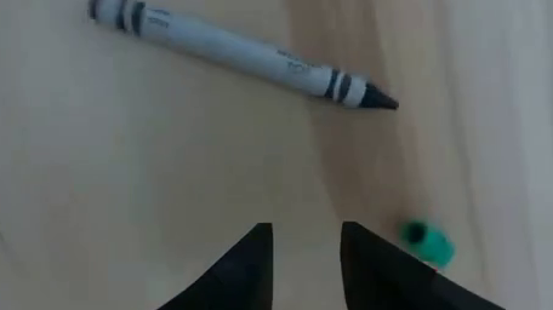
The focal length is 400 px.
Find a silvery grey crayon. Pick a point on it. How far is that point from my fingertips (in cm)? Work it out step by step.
Where the fingertips would meet: pixel (305, 238), depth ≈ 10.9 cm
Silvery grey crayon: pixel (164, 28), depth ≈ 10.9 cm
Forward = object depth − fingertip depth = 10.9 − 10.9 = 0.0 cm
Right of the fingertips ≈ -3.9 cm
Down from the fingertips ≈ -5.8 cm
Distance = √(forward² + right² + down²) = √(0.0² + (-3.9)² + (-5.8)²) = 7.0 cm
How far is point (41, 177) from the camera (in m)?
0.109
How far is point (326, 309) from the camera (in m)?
0.132
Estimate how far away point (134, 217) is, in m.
0.116
